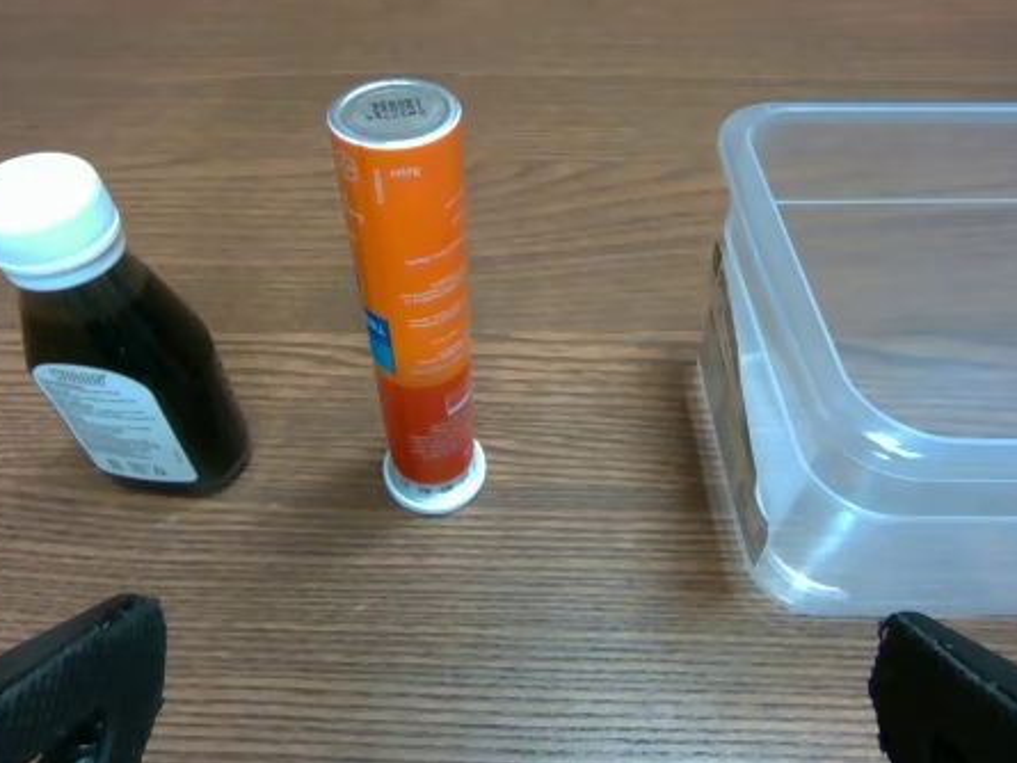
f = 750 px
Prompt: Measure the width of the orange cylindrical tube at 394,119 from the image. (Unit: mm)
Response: about 25 mm

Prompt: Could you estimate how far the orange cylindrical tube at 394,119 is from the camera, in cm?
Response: about 14.9 cm

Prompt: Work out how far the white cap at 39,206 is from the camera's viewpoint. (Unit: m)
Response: about 0.168 m

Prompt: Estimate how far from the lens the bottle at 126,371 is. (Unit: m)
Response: about 0.200 m

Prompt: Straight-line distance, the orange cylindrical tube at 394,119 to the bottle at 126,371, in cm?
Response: about 10.8 cm

